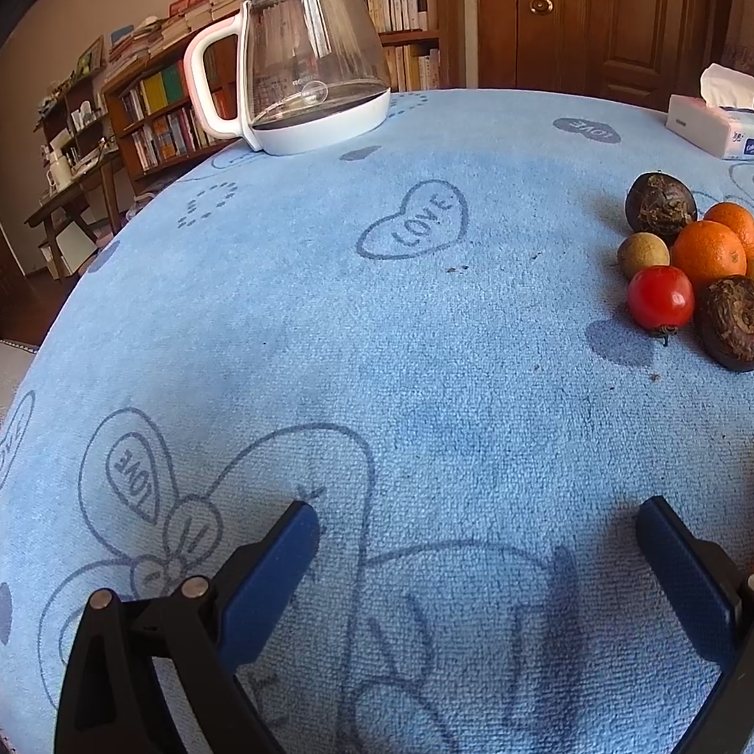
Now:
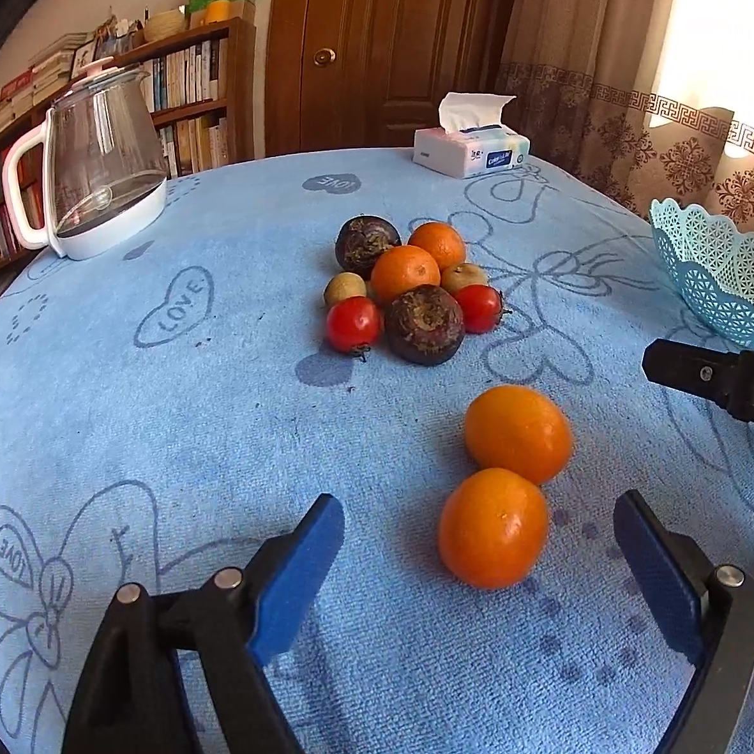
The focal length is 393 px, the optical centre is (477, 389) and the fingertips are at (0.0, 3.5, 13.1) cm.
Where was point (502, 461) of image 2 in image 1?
out of view
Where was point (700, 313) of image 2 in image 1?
out of view
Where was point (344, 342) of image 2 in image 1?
[652, 317]
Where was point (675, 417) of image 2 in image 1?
out of view
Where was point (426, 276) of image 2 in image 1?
[738, 265]
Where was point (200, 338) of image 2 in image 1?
[452, 263]
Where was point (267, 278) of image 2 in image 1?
[536, 213]
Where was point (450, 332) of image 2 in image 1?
out of view
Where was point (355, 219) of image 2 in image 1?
[655, 175]
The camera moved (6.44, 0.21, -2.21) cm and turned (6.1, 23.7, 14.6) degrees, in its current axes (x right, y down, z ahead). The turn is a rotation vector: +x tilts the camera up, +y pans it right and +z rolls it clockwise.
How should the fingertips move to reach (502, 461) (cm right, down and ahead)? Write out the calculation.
Match in image 1: out of view, so can't triangulate
Depth ≈ 14.2 cm
Right of the camera = (x − centre x) × depth ÷ focal length = (502 − 477) × 14.2 ÷ 393 = 0.9 cm
Down from the camera = (y − centre y) × depth ÷ focal length = (461 − 389) × 14.2 ÷ 393 = 2.6 cm
Offset = (right, down, depth) − fingertips = (0.9, 2.6, 14.2) − (0.0, 3.5, 13.1) = (0.9, -0.9, 1.1) cm
Would closing now pinch that exact spot? maybe
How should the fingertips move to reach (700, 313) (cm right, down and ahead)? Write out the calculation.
Match in image 1: out of view, so can't triangulate
Depth ≈ 26.4 cm
Right of the camera ≈ 17.1 cm
Down from the camera ≈ -5.9 cm
Offset = (right, down, depth) − fingertips = (17.1, -5.9, 26.4) − (0.0, 3.5, 13.1) = (17.1, -9.4, 13.3) cm
Would closing now pinch that exact spot? no
